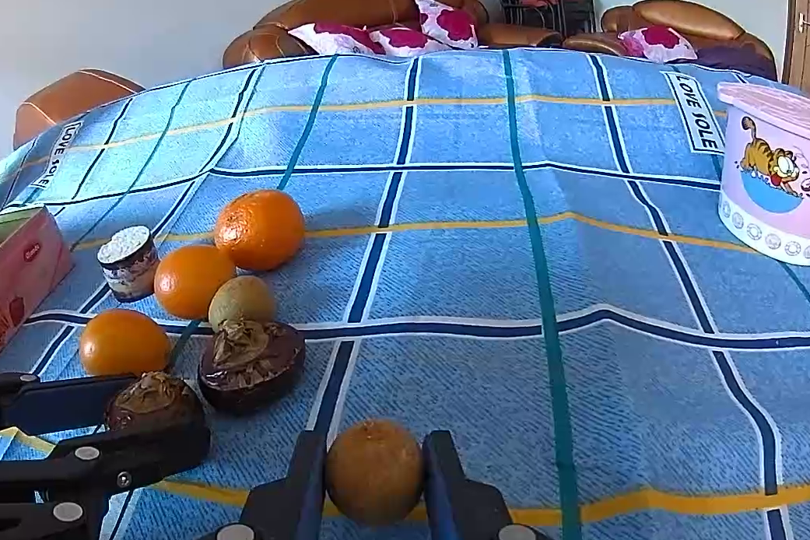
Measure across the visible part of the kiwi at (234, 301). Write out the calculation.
True span ≈ 2.6 cm
Endpoints: (210, 306), (272, 295)
Apparent span = √((272 − 210)² + (306 − 295)²) = 63 px
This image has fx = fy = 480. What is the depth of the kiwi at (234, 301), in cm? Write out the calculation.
Depth = focal length × true span / apparent span = 480 × 2.6 / 63 = 19.8 cm
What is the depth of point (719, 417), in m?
0.128
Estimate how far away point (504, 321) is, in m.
0.182
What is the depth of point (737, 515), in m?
0.102
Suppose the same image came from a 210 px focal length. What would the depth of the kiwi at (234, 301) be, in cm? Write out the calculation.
Depth = focal length × true span / apparent span = 210 × 2.6 / 63 = 8.7 cm
